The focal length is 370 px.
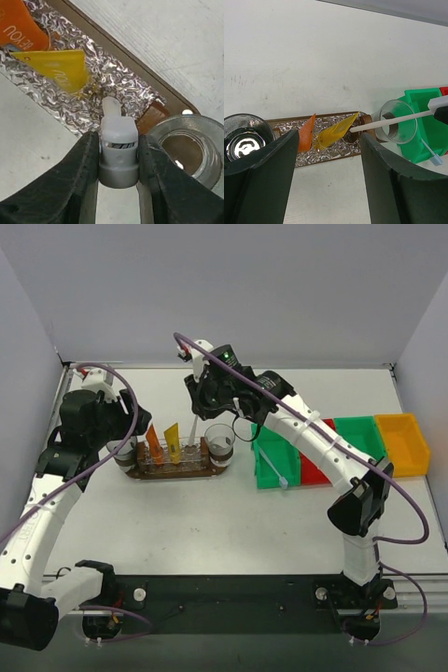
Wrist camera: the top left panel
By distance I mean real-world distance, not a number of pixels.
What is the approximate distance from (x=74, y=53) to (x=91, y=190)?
0.505 feet

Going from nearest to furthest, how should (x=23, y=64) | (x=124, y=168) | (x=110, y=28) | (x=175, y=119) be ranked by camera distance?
1. (x=124, y=168)
2. (x=175, y=119)
3. (x=23, y=64)
4. (x=110, y=28)

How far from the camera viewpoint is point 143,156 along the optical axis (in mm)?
117

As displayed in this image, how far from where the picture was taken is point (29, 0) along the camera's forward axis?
0.326 metres

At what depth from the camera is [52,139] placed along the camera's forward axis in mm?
420

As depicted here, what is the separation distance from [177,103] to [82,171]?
0.949 ft

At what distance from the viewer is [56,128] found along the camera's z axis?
1.378 ft

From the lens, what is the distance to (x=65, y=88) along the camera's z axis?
1.014ft

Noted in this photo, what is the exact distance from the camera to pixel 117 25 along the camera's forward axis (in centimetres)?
41.3

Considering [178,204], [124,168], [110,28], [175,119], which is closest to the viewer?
[178,204]

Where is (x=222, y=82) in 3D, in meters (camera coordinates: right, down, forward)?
(0.123, -0.034, 0.401)

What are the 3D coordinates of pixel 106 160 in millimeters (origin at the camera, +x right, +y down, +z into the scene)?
(-2, 18, 134)

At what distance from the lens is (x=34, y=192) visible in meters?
0.088

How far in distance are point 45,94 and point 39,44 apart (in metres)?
0.044

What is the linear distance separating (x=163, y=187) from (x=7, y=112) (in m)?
0.363

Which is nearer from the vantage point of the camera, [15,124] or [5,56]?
[5,56]

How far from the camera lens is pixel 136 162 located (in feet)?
0.443

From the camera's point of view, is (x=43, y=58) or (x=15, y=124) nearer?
(x=43, y=58)

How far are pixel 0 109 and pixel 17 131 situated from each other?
0.107 feet

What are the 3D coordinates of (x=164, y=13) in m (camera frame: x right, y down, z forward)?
(0.059, -0.112, 0.407)

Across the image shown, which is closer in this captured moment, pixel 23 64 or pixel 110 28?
pixel 23 64

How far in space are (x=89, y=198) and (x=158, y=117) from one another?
225mm

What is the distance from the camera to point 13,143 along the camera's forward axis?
16.74 inches
